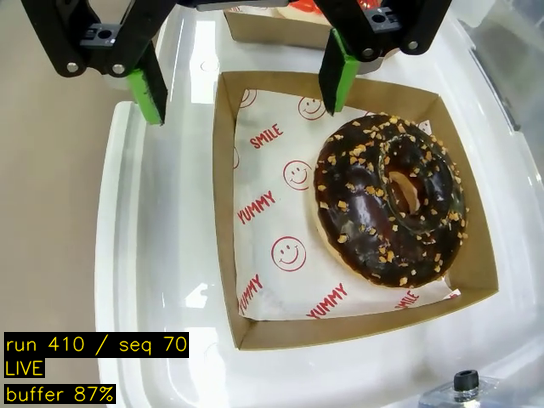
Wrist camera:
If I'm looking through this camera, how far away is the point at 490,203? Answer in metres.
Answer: Approximately 0.194 m.
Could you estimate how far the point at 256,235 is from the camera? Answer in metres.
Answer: Somewhere near 0.151 m.
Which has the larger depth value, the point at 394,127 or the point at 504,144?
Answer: The point at 504,144 lies farther out.
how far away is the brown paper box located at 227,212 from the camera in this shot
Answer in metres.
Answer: Maybe 0.147 m.
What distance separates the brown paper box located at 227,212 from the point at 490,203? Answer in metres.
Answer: Roughly 0.193 m in a straight line.
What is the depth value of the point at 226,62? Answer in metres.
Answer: That's 0.191 m.
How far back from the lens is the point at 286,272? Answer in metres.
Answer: I'd estimate 0.145 m.
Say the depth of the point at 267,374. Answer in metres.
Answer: 0.124 m.
